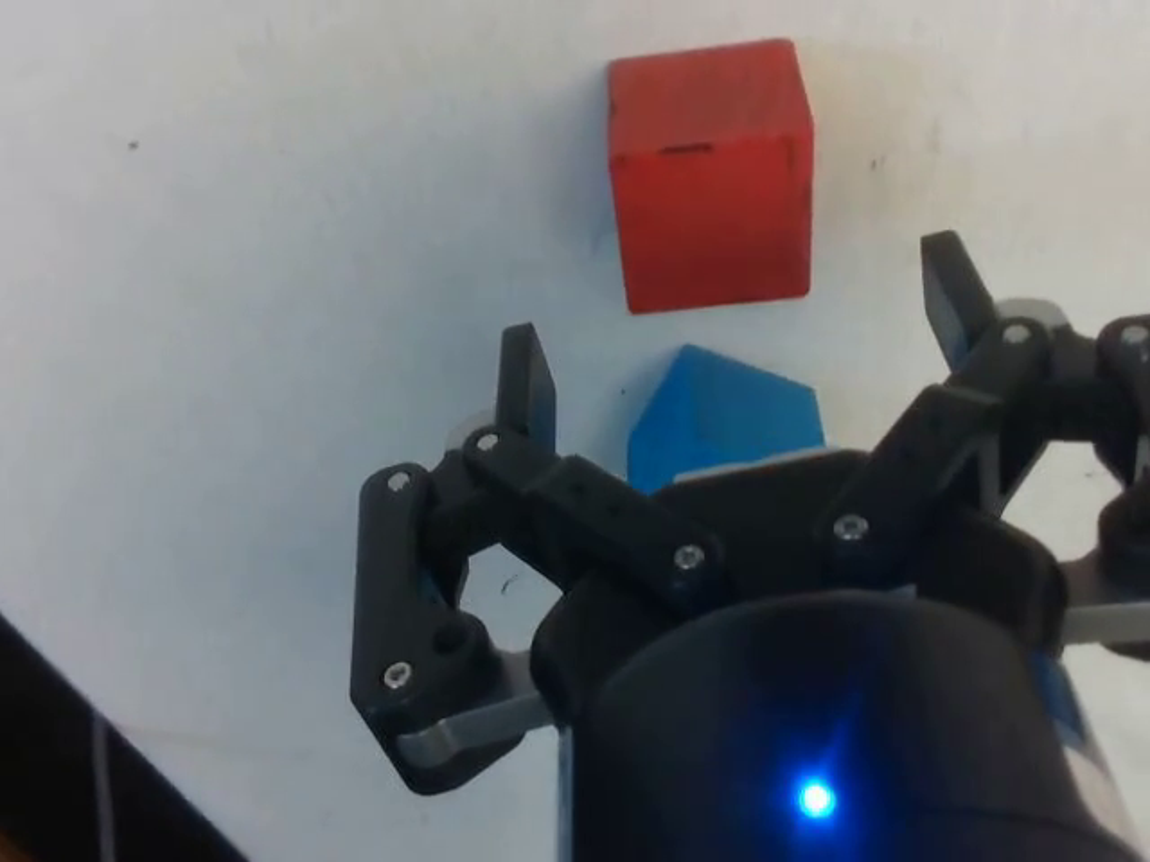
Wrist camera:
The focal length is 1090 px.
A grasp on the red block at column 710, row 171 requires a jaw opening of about 5 centimeters.
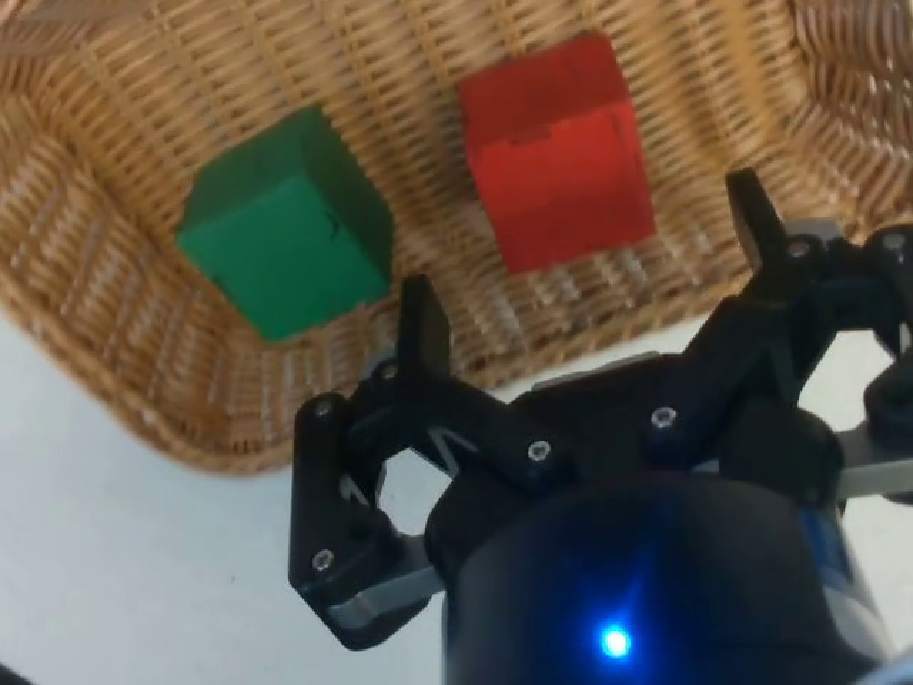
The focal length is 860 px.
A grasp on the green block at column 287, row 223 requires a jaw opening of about 6 centimeters.
